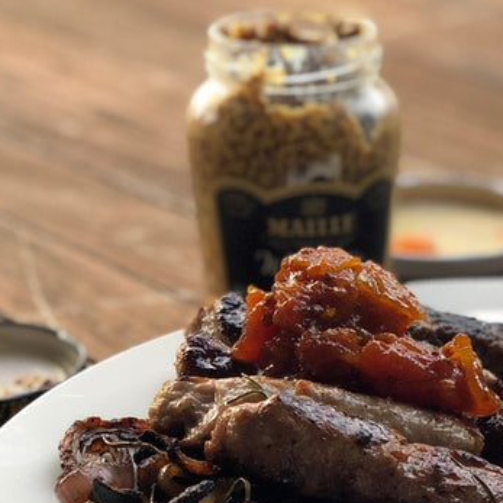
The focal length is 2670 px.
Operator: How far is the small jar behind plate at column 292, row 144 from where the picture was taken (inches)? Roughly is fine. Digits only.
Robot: 34
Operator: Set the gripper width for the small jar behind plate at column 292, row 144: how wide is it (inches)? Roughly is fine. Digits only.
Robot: 3
